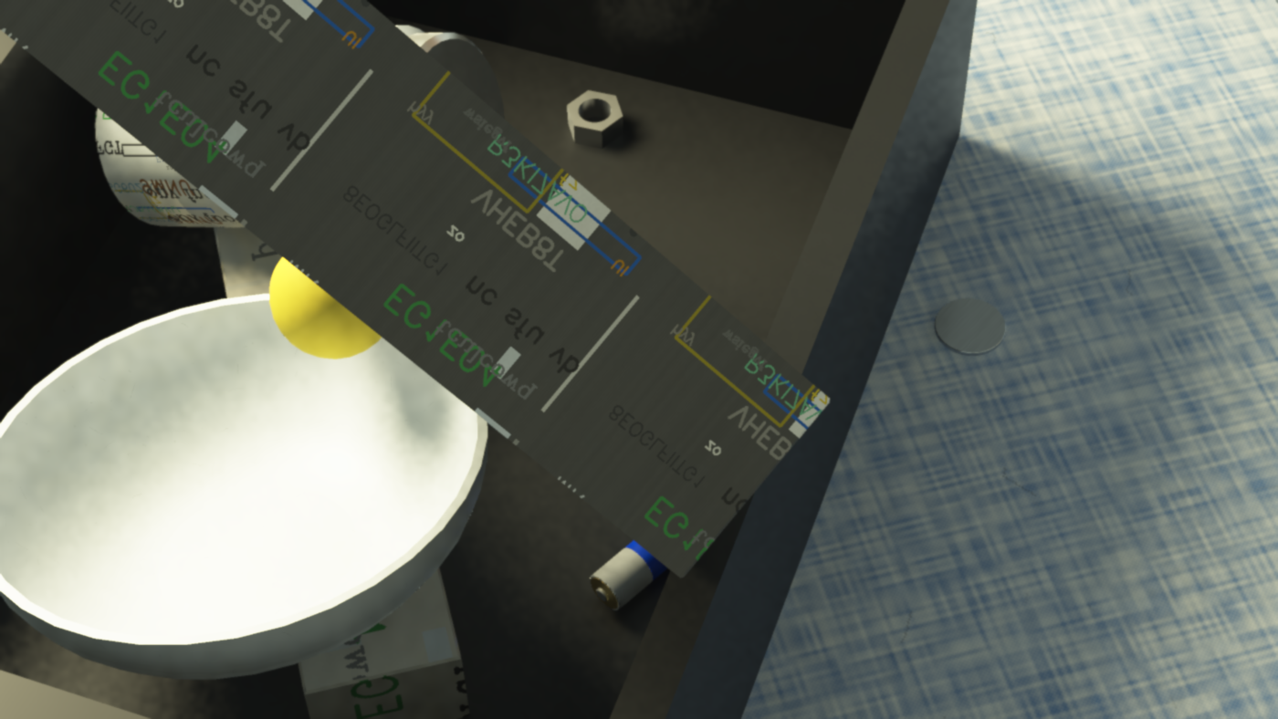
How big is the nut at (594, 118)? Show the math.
Actual size ≈ 2.1 cm
Edge pixels: (568, 121), (621, 117)
Apparent size = √((621 − 568)² + (121 − 117)²) = 53 px
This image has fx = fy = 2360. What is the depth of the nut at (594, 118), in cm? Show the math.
Depth = focal length × actual size / apparent size = 2360 × 2.1 / 53 = 93.5 cm
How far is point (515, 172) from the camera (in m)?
0.555
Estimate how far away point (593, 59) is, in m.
0.929
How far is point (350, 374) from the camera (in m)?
0.768
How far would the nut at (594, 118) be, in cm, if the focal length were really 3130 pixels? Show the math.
Depth = focal length × actual size / apparent size = 3130 × 2.1 / 53 = 124.0 cm
